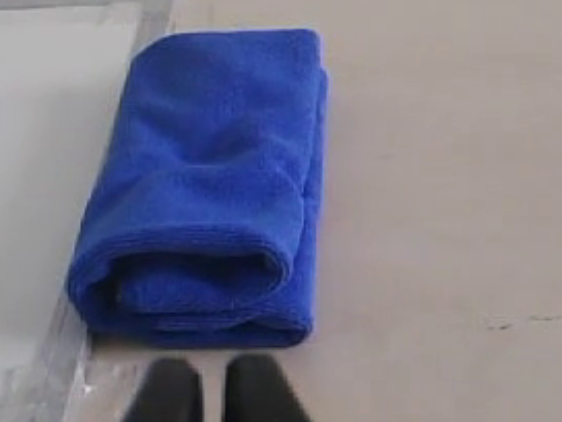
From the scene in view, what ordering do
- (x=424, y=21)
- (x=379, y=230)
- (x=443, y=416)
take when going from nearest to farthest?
(x=443, y=416), (x=379, y=230), (x=424, y=21)

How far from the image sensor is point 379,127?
433 millimetres

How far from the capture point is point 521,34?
0.478m

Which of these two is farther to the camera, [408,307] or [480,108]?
[480,108]

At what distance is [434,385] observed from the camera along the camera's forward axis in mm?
329

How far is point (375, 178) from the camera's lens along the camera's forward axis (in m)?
0.407

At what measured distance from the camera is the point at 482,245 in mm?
374

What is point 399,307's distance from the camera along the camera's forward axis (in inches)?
13.96

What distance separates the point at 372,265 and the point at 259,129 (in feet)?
0.219

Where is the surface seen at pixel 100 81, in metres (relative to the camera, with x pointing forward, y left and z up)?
(0.468, 0.084, 0.060)

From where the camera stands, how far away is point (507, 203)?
1.282 feet

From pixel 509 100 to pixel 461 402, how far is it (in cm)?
16.3

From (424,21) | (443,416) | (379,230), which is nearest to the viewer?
(443,416)

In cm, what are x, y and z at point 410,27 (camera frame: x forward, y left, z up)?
(49.0, -6.2, 8.8)

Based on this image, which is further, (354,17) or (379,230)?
(354,17)

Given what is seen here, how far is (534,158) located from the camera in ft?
1.343

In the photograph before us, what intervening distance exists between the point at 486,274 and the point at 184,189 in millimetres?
110

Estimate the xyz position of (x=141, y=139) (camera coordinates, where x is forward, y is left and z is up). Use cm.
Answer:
(39.0, 5.4, 2.8)

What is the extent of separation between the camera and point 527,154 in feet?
1.351

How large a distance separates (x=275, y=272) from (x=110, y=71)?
184mm

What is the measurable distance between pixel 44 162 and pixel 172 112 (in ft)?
0.214

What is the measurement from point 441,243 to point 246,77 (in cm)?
10.2

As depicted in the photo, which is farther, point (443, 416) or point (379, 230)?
point (379, 230)
